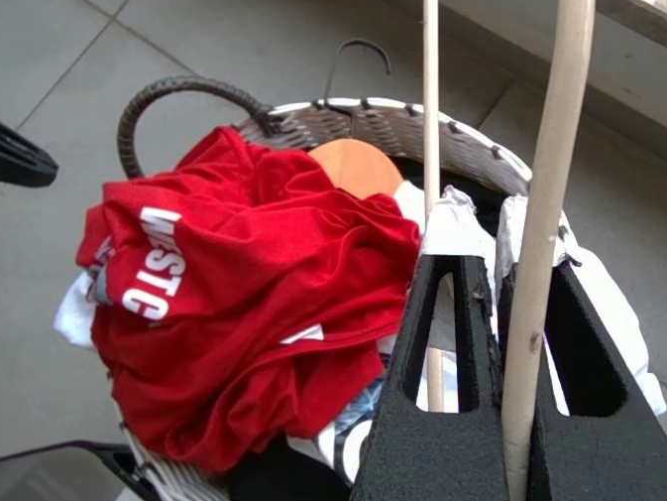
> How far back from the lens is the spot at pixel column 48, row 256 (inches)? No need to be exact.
39 in
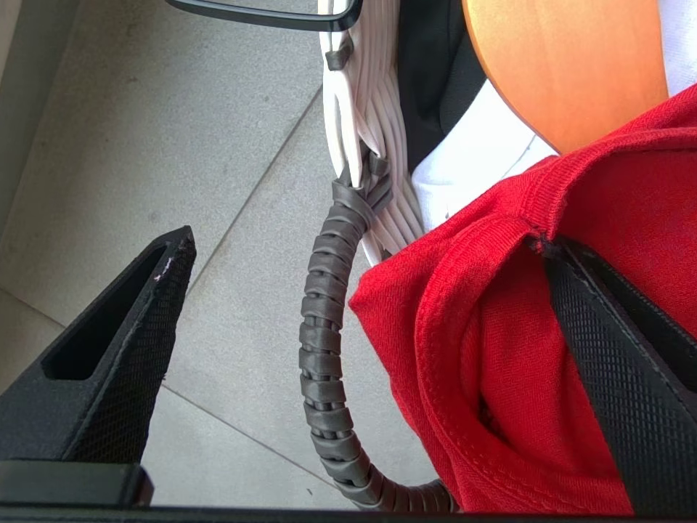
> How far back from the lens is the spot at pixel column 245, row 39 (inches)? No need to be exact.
18 in
